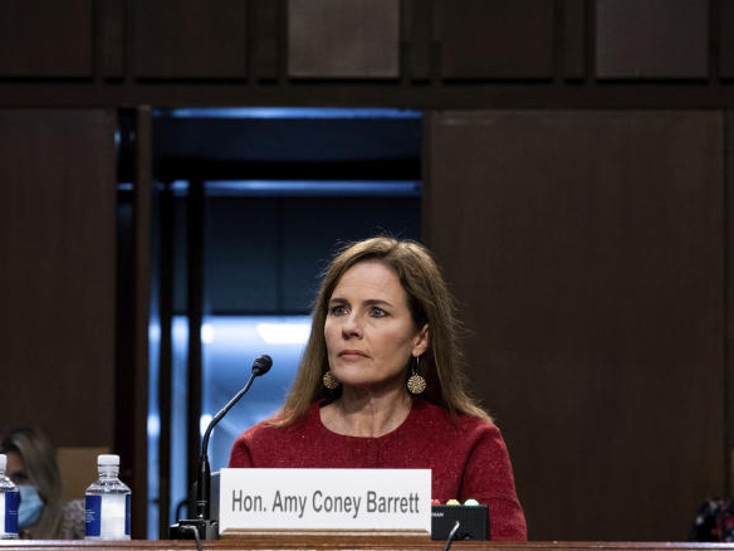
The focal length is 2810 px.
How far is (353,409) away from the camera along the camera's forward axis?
6032 millimetres

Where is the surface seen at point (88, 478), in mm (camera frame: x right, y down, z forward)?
(-1085, 791, 10959)

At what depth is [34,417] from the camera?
11182mm

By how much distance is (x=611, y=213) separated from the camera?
1128 cm

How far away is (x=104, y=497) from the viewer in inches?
213

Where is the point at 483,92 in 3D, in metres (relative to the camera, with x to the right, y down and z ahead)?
(0.47, -0.74, 11.32)

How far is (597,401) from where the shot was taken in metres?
11.1

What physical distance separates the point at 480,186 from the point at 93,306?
1.63 metres

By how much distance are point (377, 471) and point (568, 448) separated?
6.87m

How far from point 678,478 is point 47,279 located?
8.62ft

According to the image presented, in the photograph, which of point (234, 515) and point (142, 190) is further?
point (142, 190)

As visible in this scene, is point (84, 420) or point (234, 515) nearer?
point (234, 515)

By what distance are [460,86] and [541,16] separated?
1.39 feet

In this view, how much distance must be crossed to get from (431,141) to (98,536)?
5975mm

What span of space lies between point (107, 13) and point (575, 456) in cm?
257

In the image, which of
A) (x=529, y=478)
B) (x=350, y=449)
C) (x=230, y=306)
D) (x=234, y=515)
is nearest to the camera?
(x=234, y=515)

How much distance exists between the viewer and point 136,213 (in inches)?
447

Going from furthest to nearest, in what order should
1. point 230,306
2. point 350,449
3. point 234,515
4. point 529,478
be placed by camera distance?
point 230,306 > point 529,478 > point 350,449 > point 234,515

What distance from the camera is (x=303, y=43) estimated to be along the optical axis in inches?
442

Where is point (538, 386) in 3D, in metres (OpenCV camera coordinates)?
(0.68, 0.44, 11.14)

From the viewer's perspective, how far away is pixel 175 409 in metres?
14.4

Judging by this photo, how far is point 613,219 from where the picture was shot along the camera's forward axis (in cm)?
1127

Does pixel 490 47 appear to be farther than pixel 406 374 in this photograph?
Yes
